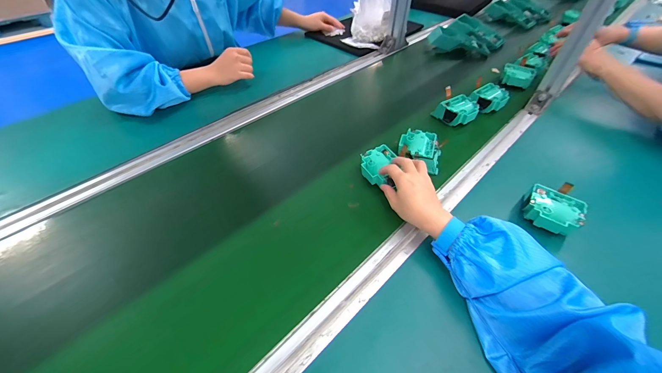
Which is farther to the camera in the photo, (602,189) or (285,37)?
(285,37)

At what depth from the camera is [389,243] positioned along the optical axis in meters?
0.45

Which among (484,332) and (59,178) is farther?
(59,178)

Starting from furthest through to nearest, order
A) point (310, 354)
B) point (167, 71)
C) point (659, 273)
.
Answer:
1. point (659, 273)
2. point (167, 71)
3. point (310, 354)

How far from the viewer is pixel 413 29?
1.05m

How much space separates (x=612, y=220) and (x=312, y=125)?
896 mm

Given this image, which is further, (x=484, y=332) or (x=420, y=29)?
(x=420, y=29)

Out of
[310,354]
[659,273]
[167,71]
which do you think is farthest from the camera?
[659,273]

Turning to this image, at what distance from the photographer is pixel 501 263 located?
1.143 feet

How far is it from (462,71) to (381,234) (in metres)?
0.74

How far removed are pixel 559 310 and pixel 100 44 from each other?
87.5 centimetres

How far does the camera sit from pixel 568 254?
98.8 centimetres

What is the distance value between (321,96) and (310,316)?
0.65 m

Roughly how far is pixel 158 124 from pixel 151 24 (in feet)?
0.73

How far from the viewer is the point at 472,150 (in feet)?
2.31

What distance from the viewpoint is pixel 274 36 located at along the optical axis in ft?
3.18

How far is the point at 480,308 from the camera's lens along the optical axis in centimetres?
36.5

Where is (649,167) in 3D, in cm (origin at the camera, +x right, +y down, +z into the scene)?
(72.8, -4.4, 67.7)

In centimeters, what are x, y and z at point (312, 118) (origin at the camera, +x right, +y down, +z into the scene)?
(-5.4, -19.9, 87.3)

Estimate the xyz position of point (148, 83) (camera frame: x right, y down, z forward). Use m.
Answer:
(-0.393, -0.221, 0.638)

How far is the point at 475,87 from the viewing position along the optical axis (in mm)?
719

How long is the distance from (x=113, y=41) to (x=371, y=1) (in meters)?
0.69

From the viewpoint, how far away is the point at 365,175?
1.702ft
